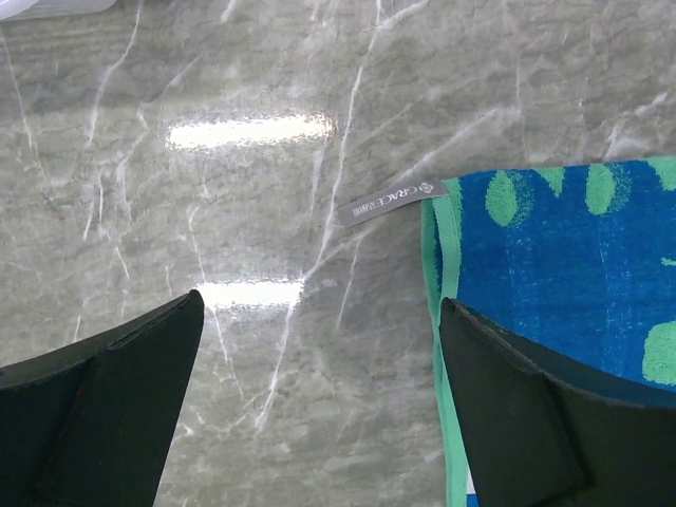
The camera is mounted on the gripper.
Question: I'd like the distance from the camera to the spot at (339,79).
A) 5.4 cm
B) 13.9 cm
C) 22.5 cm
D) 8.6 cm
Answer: C

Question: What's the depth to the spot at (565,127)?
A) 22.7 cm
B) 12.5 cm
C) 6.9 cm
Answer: A

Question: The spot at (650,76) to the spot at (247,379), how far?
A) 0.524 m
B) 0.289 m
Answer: B

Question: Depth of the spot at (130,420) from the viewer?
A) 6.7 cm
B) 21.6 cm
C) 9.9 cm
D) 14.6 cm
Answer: C

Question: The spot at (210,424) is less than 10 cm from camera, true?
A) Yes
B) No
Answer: B

